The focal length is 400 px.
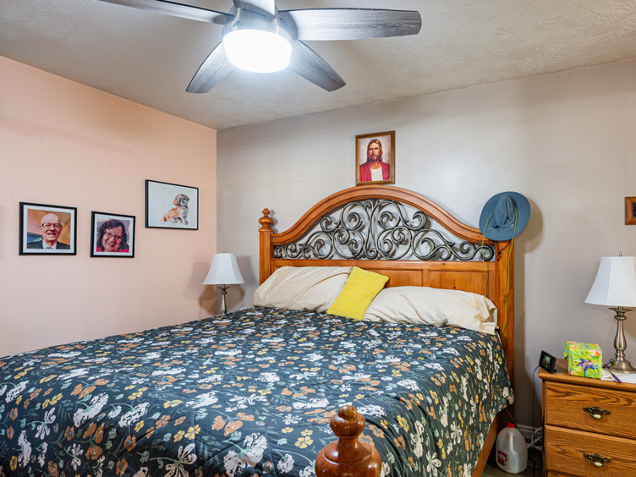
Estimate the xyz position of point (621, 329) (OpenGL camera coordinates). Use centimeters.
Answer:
(175, -52, -214)

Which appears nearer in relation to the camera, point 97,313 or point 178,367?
point 178,367

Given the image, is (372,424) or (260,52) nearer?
(372,424)

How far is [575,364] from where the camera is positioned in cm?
209

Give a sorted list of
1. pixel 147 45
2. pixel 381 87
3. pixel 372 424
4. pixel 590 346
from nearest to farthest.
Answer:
pixel 372 424 → pixel 590 346 → pixel 147 45 → pixel 381 87

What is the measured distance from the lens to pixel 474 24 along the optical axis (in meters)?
2.12

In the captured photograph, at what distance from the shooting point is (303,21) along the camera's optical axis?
1690mm

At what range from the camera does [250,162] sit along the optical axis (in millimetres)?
4077

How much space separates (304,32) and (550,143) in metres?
1.89

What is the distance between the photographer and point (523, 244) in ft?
8.79

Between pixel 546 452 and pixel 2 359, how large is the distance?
274cm

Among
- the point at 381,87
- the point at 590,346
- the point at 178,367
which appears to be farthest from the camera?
the point at 381,87

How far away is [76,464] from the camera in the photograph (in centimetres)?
124

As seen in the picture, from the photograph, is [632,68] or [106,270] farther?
[106,270]

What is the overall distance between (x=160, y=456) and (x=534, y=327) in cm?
245

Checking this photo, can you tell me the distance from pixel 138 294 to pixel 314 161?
6.22 feet

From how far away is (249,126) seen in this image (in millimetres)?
4097

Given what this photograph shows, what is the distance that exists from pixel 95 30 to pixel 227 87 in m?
0.92

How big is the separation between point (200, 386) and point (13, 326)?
2078 mm

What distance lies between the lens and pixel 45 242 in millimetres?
2992

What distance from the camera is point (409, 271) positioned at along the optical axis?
3039mm

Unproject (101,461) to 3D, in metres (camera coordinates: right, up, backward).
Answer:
(-0.61, -0.64, -1.19)

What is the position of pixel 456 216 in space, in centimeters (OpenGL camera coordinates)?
(106, 17, -297)
